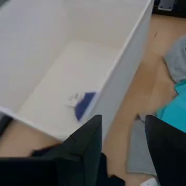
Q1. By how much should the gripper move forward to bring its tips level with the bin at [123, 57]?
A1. Around 18.1 centimetres.

